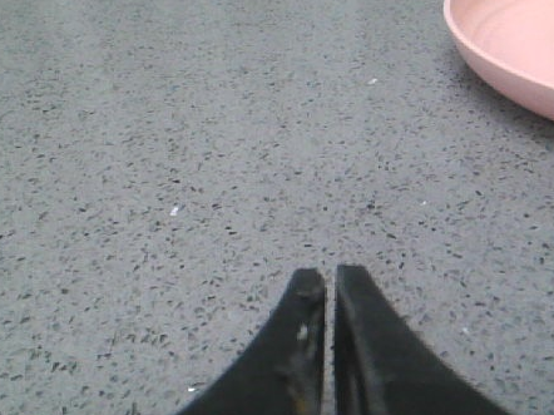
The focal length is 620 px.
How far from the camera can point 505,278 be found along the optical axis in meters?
0.183

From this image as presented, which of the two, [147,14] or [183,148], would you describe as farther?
[147,14]

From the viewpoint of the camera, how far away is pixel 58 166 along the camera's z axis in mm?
254

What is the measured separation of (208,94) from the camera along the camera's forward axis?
294 mm

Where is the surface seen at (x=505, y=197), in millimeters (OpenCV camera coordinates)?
(81, -3, 213)

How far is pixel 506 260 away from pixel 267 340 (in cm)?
12.6

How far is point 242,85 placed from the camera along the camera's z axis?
298 millimetres

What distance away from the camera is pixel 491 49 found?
0.292 m

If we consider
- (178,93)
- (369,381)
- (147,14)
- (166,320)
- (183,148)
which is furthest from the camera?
(147,14)

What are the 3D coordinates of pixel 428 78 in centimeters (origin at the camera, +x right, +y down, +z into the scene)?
(7.2, -6.2, 28.8)

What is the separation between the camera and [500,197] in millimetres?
213

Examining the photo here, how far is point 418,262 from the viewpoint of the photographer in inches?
7.57

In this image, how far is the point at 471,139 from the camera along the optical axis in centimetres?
24.4

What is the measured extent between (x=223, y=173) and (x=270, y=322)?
0.153m

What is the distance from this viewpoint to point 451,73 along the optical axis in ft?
0.949

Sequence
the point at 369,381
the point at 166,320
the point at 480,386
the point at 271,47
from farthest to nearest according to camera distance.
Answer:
1. the point at 271,47
2. the point at 166,320
3. the point at 480,386
4. the point at 369,381

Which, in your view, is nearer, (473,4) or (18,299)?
(18,299)

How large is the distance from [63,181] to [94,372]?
97 millimetres

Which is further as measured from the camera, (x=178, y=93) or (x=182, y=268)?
(x=178, y=93)

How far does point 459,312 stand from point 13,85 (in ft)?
0.813

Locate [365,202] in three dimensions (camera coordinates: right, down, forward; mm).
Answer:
(31, -2, 218)

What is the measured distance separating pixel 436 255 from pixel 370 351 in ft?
0.390

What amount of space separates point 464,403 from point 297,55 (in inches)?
10.71
